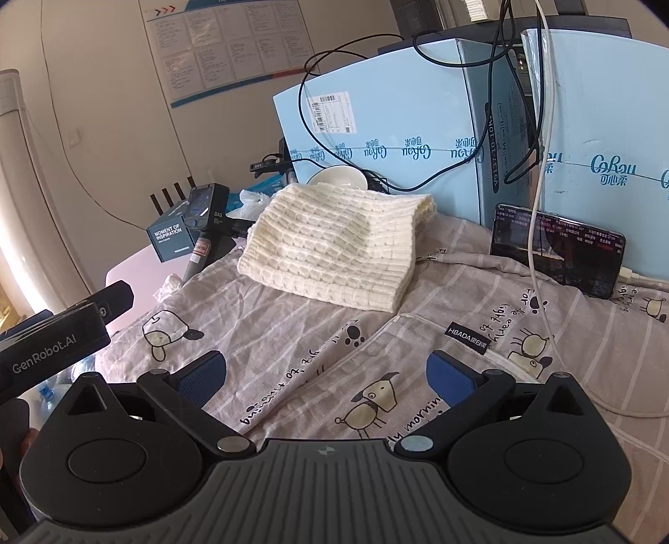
greater camera distance (the knit, pixel column 149, row 93) ... pixel column 149, row 93
can see the phone ... YES
box pixel ... column 397, row 105
pixel column 330, row 319 z distance from camera (cm) ... 32.8
